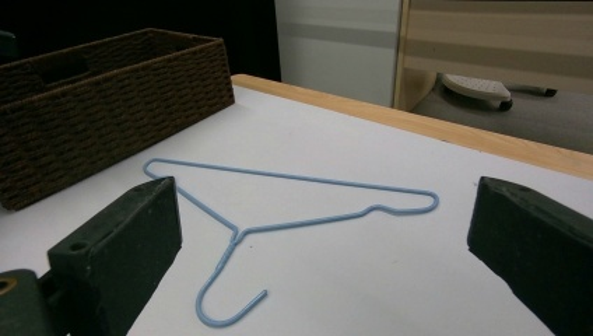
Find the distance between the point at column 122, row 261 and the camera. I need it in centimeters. 6.2 centimeters
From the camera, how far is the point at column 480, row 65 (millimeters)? 1259 millimeters
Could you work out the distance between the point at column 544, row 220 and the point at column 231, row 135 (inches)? 18.0 inches
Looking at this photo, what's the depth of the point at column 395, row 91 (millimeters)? 1521 millimeters
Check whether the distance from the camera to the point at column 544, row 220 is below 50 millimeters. No
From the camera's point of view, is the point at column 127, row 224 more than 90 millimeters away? No
